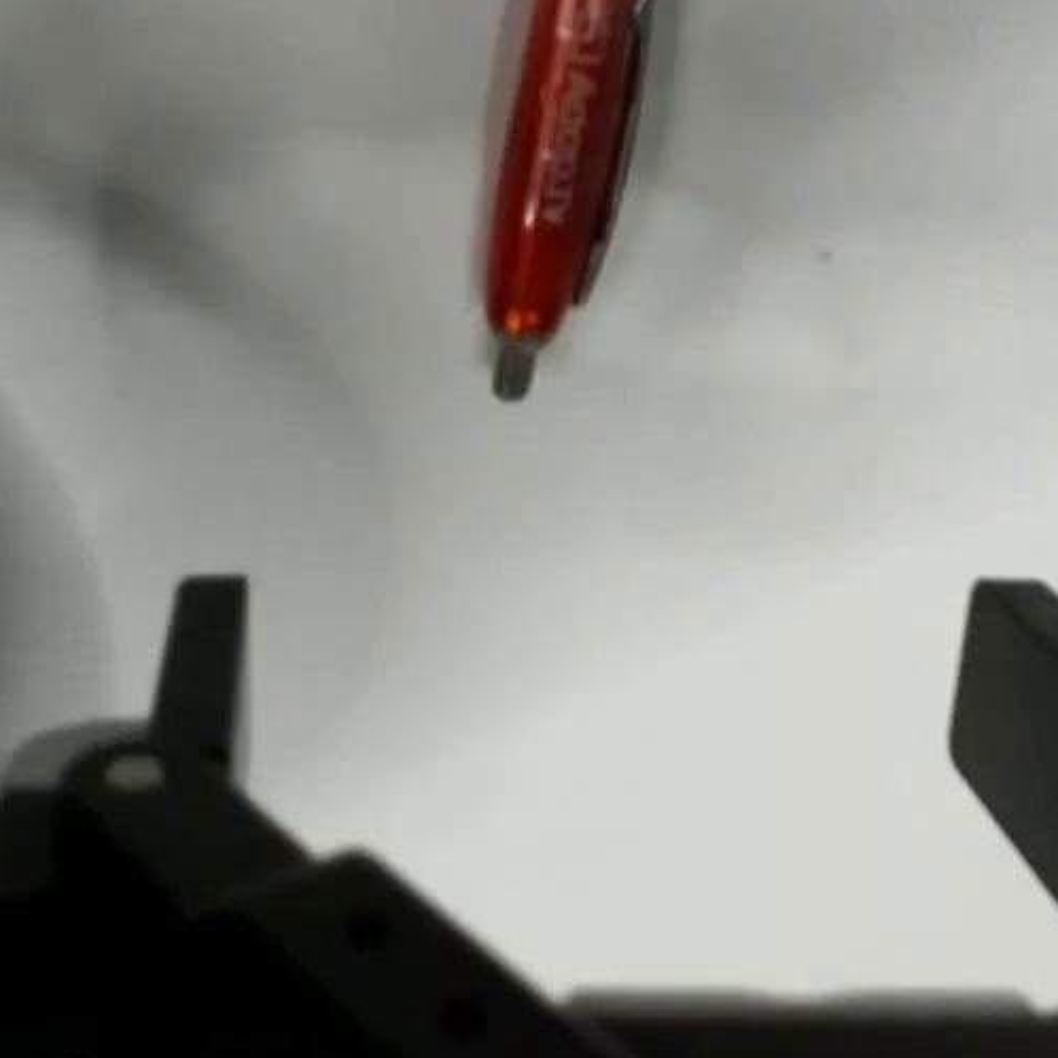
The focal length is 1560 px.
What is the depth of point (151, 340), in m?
0.23
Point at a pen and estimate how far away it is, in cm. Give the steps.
Position in the image: (584, 113)
Edges: (527, 41), (643, 63)
Size in the image = sqrt((643 - 527)^2 + (63 - 41)^2) = 118 px
Actual size ≈ 1.5 cm
Distance from the camera = focal length * actual size / size in the image = 1560 * 1.5 / 118 = 19.8 cm
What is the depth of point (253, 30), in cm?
20.1
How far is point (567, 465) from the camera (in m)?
0.24
